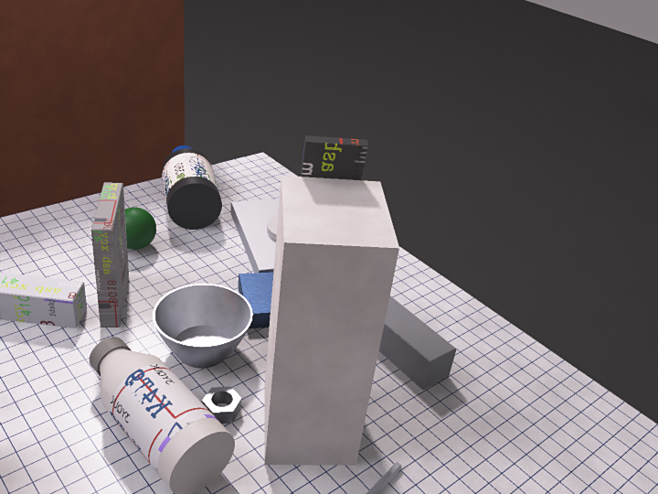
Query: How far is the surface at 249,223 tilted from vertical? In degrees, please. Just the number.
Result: 90
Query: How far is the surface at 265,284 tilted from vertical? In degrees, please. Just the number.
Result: 90
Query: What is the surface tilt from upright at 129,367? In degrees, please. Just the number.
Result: 77
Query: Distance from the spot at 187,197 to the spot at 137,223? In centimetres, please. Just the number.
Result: 7
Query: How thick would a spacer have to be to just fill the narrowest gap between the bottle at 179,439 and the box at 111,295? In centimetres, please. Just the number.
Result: 5
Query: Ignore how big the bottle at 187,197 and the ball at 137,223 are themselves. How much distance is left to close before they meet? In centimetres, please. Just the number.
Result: 2
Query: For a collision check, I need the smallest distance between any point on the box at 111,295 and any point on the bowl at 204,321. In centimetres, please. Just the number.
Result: 4
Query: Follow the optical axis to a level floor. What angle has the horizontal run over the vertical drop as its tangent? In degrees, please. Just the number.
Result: 57
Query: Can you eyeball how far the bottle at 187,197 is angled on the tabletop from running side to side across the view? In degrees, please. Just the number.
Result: 74
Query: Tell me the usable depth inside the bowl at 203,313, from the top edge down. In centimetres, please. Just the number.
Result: 3
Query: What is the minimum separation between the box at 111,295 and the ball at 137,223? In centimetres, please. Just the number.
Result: 3
